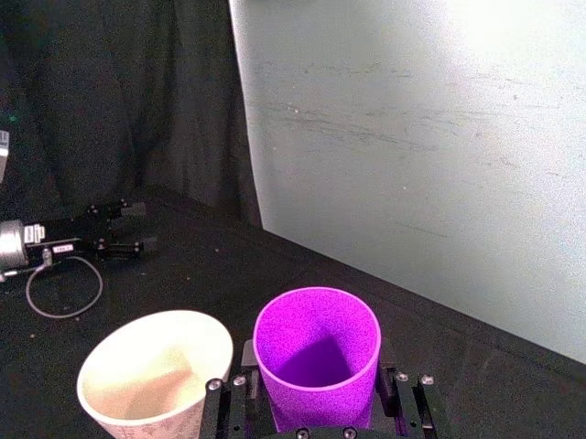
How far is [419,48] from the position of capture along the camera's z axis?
68.8cm

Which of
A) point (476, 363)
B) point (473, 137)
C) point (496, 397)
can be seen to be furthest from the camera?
point (473, 137)

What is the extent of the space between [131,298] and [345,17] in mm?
694

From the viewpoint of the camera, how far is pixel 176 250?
655mm

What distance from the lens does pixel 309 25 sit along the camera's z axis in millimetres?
831

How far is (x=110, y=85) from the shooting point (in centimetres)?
84.6

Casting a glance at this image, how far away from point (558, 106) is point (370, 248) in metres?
0.50

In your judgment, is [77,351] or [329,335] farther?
[77,351]

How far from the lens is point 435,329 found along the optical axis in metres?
0.46

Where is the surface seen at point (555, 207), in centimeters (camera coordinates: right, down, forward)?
(46.3, -2.3, 62.9)

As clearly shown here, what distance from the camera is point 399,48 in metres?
0.71

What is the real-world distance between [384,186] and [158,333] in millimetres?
618

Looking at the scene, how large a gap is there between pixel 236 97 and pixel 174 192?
30.1 cm

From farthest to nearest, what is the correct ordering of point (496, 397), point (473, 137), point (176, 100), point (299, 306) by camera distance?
point (176, 100)
point (473, 137)
point (496, 397)
point (299, 306)

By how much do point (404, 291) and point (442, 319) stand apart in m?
0.07

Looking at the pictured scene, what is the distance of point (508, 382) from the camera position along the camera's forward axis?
39.0 centimetres

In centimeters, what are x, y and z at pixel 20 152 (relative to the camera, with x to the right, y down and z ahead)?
(-58.3, -14.6, 76.6)

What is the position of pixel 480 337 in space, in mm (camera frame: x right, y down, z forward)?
(235, 148, 447)

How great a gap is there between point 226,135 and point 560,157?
77.3 centimetres

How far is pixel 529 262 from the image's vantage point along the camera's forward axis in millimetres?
689

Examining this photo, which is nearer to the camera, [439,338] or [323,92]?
[439,338]

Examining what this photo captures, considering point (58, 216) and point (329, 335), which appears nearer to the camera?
point (329, 335)

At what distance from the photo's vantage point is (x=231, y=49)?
918 millimetres
